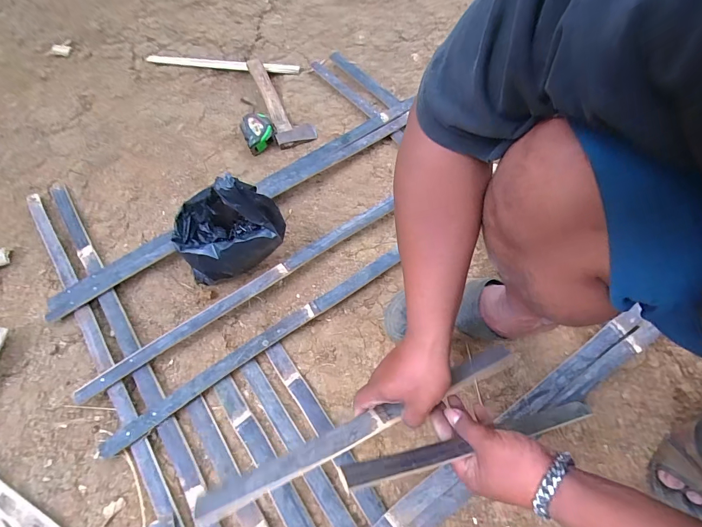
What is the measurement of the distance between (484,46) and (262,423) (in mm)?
555

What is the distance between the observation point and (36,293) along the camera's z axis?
2.208 ft

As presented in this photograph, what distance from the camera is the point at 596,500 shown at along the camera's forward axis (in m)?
0.294

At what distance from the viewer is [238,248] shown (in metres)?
0.563

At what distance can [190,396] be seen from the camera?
0.551 meters

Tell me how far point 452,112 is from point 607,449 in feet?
1.845

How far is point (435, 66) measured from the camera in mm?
274

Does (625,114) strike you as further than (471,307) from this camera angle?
No

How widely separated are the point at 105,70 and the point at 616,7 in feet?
3.697

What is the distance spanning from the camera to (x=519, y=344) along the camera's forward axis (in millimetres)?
600

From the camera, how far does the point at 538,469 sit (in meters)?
0.333

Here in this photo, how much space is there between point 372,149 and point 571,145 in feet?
1.933

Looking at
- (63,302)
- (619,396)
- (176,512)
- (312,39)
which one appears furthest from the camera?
(312,39)

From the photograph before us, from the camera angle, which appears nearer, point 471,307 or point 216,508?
point 216,508

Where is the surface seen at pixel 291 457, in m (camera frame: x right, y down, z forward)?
(-0.067, 0.219, 0.406)

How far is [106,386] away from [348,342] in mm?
387

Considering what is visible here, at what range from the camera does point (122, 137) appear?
0.823 m

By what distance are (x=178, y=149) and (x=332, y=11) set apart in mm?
580

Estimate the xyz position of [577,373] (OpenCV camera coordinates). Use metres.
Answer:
(0.345, 0.167, 0.548)

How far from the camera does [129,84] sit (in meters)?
0.897

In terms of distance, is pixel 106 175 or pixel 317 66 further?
pixel 317 66

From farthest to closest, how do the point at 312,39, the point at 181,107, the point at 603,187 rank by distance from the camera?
the point at 312,39 → the point at 181,107 → the point at 603,187

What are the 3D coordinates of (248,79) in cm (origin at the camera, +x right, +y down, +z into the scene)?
(-25.4, -45.3, 88.6)
